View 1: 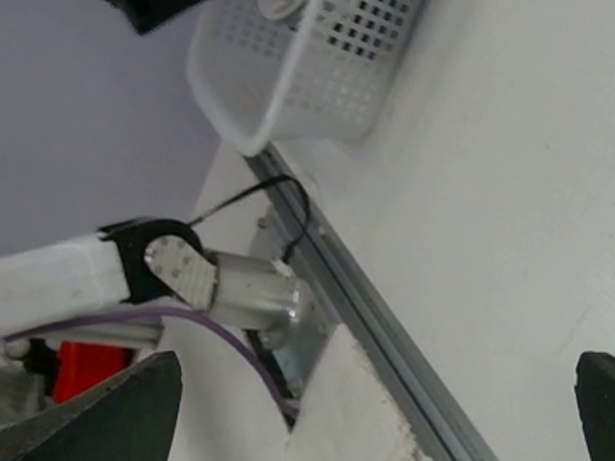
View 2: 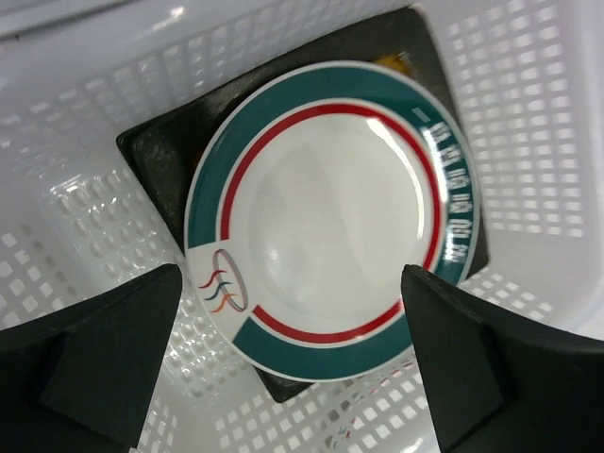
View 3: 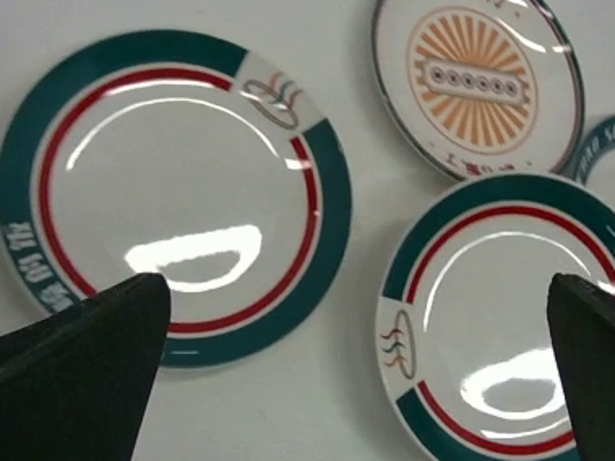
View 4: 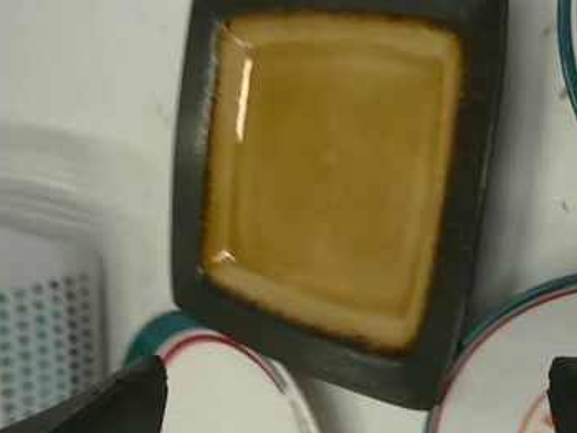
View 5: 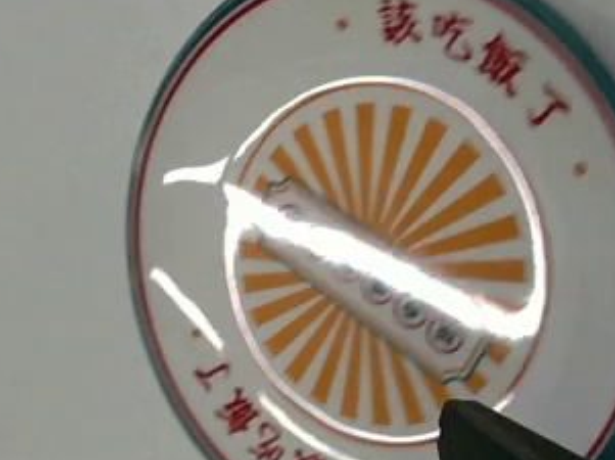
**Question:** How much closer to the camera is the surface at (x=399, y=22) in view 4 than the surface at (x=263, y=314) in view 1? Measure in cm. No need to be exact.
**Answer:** 29 cm.

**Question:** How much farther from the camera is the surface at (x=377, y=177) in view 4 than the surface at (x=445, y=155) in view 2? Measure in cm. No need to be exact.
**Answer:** 8 cm.

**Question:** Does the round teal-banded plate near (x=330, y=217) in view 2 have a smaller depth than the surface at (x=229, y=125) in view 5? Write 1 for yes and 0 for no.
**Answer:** 1

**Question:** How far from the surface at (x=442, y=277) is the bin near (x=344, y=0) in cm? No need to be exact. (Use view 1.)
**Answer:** About 21 cm.

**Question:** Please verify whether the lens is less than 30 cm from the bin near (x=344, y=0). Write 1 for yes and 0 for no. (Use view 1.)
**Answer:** 0

